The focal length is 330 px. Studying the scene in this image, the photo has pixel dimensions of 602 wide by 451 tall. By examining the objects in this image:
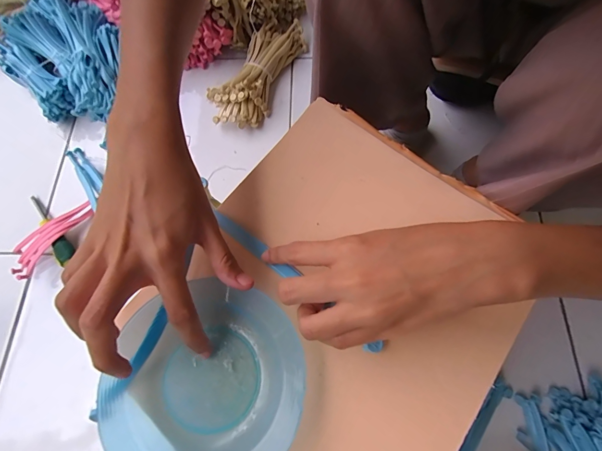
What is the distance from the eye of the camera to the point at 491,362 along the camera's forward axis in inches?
9.15

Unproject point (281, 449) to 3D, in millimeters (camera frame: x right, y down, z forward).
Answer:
(-12, 136, 203)

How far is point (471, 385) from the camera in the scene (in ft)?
0.750

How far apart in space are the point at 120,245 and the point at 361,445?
20.1cm

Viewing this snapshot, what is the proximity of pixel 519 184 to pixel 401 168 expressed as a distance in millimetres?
85

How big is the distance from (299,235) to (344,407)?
0.420ft

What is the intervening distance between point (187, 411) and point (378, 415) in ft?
0.422

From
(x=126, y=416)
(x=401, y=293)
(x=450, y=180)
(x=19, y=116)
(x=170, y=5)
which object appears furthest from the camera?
(x=19, y=116)

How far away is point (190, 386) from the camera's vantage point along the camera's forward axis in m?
0.229

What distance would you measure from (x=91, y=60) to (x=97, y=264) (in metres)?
0.500

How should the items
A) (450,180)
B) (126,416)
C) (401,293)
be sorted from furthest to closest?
(450,180), (126,416), (401,293)

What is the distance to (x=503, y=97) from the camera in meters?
0.266

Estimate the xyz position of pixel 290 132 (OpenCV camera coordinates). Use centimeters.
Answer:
(-0.9, -8.3, 29.8)

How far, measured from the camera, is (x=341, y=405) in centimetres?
23.2

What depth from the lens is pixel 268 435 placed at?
0.211m

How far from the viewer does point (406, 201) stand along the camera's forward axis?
0.887 feet

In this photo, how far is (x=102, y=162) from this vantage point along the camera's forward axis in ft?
1.914

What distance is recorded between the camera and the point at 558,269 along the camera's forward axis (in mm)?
181

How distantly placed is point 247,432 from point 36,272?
49.1cm

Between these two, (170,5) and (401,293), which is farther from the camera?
(170,5)

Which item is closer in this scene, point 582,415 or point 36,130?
point 582,415

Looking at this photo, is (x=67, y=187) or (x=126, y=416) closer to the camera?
(x=126, y=416)

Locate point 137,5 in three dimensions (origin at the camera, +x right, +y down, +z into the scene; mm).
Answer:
(-118, -159, 242)
